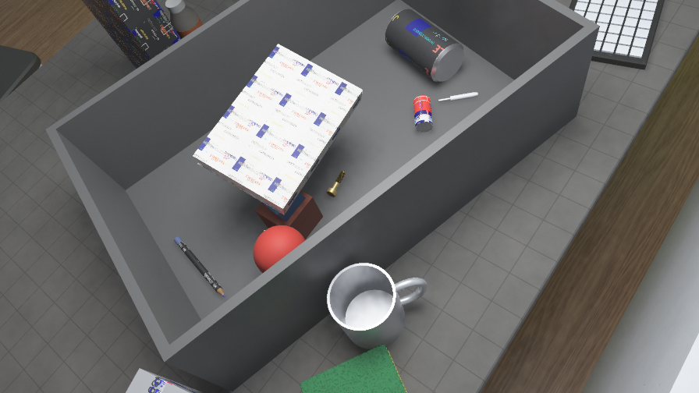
Estimate the distance from the camera to the plug at 459,97. Roughly is fine.
It's roughly 80 centimetres from the lens.
what is distance of the battery at 423,114 to the camera
Roughly is fine.
The depth is 77 centimetres.
Which is closer to the camera if you compare the spot at pixel 327,256 and the bolt at 335,185?
It's the spot at pixel 327,256.
How far away does the can at 424,45 sit from the point where this was shot? Roughly is fine.
Approximately 79 centimetres.
Need depth of the spot at pixel 224,306 from the camera. Roughly is fine.
Maybe 53 centimetres.
What's the depth to the spot at pixel 670,93? Roughly is fine.
That's 156 centimetres.
